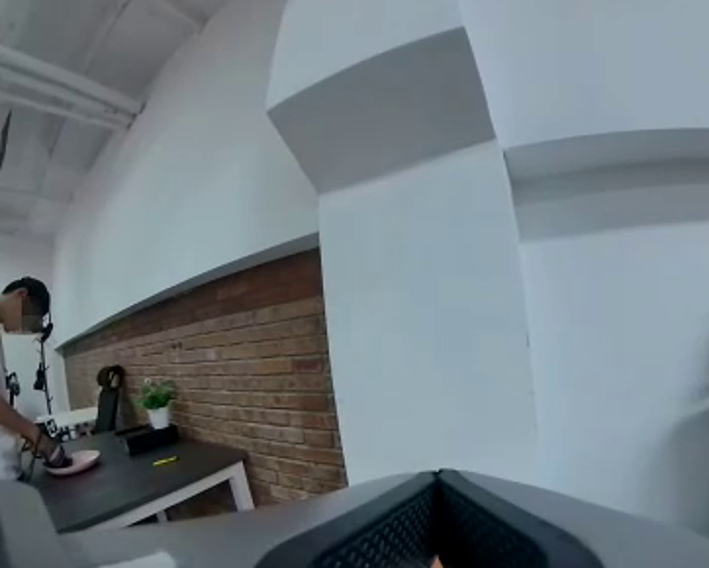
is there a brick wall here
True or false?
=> True.
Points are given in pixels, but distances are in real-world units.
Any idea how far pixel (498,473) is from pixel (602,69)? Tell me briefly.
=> The estimated distance from pixel (602,69) to pixel (498,473) is 32.5 inches.
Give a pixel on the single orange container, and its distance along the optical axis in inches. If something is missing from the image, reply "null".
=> null
